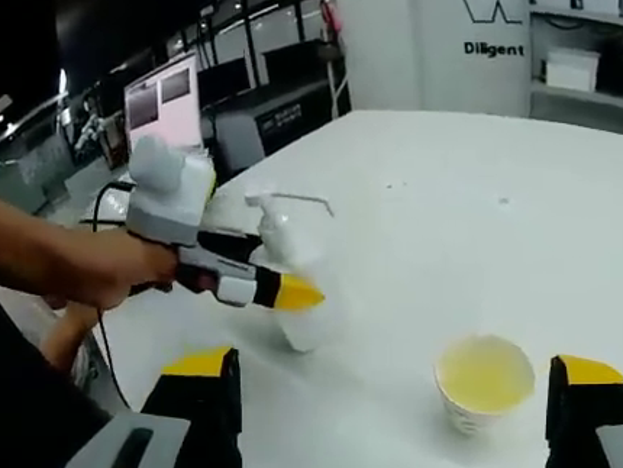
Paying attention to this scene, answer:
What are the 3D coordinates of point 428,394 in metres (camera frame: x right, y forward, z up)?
(0.105, 0.256, -0.162)

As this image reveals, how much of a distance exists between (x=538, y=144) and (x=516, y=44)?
80.57 inches

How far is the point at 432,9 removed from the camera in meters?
2.01

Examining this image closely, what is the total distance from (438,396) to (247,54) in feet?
15.70

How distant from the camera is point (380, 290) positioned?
1.287 feet

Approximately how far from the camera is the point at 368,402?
0.890 feet

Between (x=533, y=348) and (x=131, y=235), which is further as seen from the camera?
(x=533, y=348)

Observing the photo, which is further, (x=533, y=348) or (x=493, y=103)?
(x=493, y=103)

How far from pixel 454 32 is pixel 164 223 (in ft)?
9.29

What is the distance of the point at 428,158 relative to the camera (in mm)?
691

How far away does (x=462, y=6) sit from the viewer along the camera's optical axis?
184.4cm

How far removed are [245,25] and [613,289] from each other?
4.86m

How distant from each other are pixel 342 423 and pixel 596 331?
0.987ft

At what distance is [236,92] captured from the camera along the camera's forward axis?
2917 mm

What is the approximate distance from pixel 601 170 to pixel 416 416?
688 millimetres

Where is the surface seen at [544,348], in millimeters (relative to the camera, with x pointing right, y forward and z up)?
(239, 241, -131)

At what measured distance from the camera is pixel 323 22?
2341 mm

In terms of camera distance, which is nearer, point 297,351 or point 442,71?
point 297,351

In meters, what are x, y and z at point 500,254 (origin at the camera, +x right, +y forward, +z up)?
(0.266, 0.376, -0.033)

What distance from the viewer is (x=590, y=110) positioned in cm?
149.5

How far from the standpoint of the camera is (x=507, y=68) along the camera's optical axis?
193.3cm

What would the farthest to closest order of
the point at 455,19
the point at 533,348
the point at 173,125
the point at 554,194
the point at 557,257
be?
the point at 455,19 > the point at 173,125 > the point at 554,194 > the point at 557,257 > the point at 533,348

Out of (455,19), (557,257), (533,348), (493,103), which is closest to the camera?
(533,348)
